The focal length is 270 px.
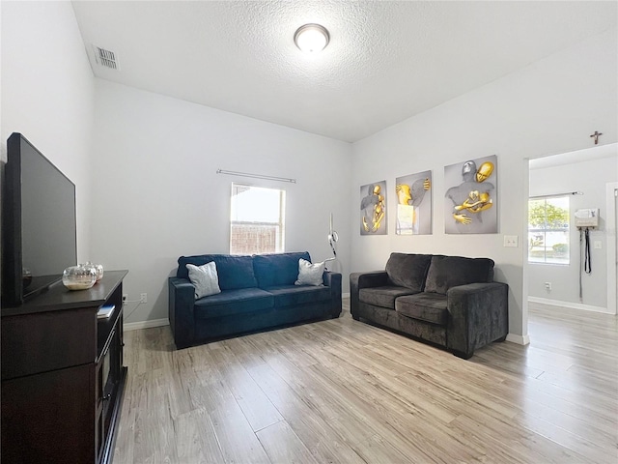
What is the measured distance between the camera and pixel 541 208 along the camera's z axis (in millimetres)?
5141

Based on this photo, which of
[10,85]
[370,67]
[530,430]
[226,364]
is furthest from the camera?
[370,67]

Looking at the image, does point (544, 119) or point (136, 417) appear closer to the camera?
point (136, 417)

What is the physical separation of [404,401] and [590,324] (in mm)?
3511

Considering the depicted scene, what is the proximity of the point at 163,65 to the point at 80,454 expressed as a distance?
332 centimetres

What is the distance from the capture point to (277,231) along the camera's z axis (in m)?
4.47

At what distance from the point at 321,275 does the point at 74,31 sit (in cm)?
357

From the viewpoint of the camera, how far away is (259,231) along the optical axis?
14.0ft

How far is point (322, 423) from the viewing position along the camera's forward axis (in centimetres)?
165

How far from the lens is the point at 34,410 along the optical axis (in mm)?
1061

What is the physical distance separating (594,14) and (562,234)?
385 centimetres

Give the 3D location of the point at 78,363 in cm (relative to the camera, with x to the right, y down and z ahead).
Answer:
(-96, 55, 113)

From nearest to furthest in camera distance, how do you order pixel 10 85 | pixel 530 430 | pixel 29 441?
pixel 29 441
pixel 10 85
pixel 530 430

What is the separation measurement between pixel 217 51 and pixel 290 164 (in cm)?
205

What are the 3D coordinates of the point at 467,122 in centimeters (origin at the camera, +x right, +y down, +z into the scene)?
(200, -138, 342)

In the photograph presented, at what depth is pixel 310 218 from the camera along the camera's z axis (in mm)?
4746

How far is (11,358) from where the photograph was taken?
3.34ft

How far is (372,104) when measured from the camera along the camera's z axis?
376 cm

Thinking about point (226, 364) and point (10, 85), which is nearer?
point (10, 85)

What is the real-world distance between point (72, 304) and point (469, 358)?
3.01 metres

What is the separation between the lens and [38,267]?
127 cm

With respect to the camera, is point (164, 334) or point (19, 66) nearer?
point (19, 66)

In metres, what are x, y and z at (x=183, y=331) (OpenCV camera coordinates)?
(-1.26, 1.00, 2.75)
